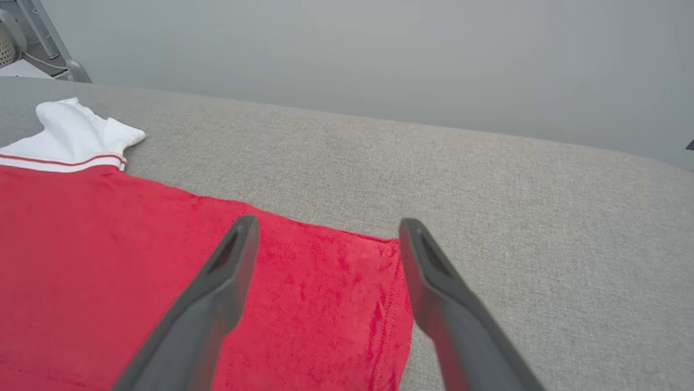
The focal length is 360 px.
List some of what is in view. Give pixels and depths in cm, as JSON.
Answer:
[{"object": "garment", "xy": [107, 261], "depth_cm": 23.4}]

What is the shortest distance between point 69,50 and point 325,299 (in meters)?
0.742

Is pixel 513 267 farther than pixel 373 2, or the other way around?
pixel 373 2

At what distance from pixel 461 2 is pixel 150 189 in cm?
40.6

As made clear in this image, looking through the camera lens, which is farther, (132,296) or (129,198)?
(129,198)

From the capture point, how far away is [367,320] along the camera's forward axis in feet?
0.727

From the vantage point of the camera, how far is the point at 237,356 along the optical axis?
0.202 metres

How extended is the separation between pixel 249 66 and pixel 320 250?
16.63 inches

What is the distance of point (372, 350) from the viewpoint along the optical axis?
210 mm

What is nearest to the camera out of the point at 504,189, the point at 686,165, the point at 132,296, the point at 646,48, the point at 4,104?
the point at 132,296

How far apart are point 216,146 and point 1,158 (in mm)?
192

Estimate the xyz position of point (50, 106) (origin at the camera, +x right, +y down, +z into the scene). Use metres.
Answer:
(-0.287, -0.086, 0.314)

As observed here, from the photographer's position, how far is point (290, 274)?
0.238m

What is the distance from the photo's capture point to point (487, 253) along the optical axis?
26.4cm

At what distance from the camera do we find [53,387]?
18.1 cm

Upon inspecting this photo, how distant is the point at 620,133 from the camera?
51.7 cm

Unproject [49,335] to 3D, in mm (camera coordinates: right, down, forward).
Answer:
(-182, 86, 198)

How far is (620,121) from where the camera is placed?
0.503m
